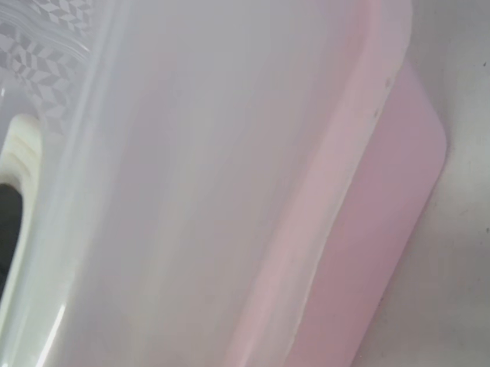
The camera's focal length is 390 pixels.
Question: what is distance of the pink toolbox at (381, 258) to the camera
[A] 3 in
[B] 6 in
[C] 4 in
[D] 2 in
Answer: B

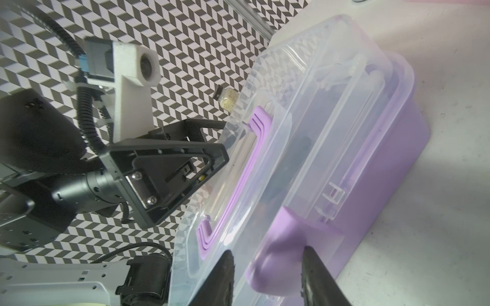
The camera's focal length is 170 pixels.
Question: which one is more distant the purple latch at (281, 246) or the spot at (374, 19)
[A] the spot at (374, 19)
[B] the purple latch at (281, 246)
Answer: A

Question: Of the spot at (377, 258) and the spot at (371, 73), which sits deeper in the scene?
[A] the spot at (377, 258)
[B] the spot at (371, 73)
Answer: A

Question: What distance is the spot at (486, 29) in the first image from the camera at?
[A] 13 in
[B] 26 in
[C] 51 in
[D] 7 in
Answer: D

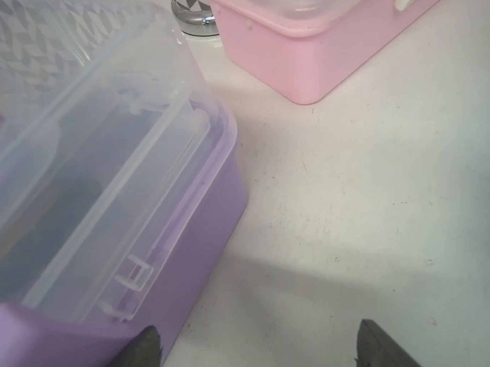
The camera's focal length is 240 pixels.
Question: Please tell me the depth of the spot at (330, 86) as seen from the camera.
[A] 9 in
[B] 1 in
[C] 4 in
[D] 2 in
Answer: A

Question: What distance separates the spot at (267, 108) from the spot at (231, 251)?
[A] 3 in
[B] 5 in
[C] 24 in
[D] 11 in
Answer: B

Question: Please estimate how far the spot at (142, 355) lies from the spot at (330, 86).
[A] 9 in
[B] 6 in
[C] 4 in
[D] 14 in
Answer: A

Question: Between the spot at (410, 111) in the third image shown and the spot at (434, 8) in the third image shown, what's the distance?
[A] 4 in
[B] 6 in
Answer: B

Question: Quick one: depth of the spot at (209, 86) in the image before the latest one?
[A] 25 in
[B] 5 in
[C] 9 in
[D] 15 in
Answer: A

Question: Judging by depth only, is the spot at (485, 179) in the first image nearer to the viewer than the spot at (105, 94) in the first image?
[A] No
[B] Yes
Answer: A

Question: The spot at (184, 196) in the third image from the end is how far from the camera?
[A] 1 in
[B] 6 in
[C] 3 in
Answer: C

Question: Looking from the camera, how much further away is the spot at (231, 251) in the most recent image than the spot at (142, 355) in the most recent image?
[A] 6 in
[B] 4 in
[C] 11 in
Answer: B

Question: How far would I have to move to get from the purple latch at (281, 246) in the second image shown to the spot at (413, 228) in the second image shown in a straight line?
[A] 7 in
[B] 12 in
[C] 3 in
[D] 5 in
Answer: D

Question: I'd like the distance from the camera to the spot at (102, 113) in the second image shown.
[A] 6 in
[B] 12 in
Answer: A

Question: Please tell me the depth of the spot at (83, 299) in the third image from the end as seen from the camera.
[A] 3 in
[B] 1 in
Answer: A

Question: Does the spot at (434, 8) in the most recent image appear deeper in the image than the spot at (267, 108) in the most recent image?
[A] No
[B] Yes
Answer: B

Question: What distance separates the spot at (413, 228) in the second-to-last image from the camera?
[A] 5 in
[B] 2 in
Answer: A

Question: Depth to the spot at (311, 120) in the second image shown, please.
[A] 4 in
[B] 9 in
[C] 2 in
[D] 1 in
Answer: A

